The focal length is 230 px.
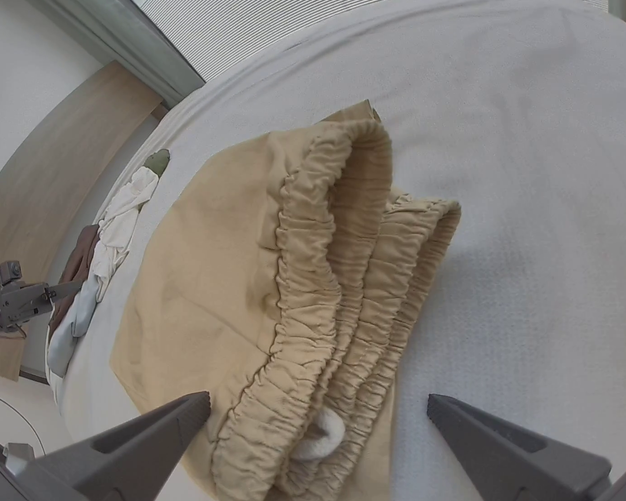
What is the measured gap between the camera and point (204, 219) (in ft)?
0.583

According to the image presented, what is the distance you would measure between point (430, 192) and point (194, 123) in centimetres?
62.9

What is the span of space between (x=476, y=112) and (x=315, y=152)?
15.3 centimetres

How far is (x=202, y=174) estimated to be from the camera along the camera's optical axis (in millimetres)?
207

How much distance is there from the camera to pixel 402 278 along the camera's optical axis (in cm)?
8.1

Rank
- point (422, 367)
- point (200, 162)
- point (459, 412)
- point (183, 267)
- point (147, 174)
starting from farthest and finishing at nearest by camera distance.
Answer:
point (147, 174) → point (200, 162) → point (183, 267) → point (422, 367) → point (459, 412)

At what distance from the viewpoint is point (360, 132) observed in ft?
0.243

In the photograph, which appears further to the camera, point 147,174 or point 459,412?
point 147,174

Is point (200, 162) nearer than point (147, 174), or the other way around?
point (200, 162)

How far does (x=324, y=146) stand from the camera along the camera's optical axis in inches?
2.88

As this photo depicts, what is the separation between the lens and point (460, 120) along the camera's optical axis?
14.3 cm

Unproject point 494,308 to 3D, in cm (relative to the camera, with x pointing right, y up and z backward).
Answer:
(7.7, -2.3, -8.2)

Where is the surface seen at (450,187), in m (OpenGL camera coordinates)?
(0.077, 0.037, -0.121)

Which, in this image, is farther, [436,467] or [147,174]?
[147,174]

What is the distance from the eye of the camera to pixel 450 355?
8.3 centimetres

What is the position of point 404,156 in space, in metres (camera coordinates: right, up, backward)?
(0.061, 0.065, -0.150)

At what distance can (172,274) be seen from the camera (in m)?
0.159

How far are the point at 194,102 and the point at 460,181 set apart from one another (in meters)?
1.010

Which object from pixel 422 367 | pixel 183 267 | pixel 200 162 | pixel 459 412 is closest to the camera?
pixel 459 412

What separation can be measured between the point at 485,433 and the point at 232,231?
165 millimetres

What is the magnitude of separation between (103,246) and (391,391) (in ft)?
1.754

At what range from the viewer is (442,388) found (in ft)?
0.256

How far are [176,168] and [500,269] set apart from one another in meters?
0.513
